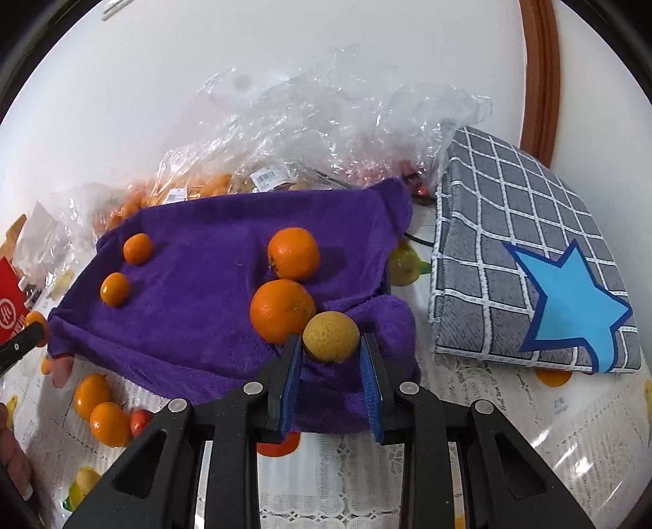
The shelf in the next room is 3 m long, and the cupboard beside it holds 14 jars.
How far from the dull yellow fruit at column 331, row 335 is the point at column 447, row 145?
235 millimetres
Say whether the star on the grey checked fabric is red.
No, it's blue.
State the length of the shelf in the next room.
The shelf in the next room is 3 m long.
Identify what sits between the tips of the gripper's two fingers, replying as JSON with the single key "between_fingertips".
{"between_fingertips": "dull yellow round fruit"}
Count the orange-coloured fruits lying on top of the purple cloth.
Four
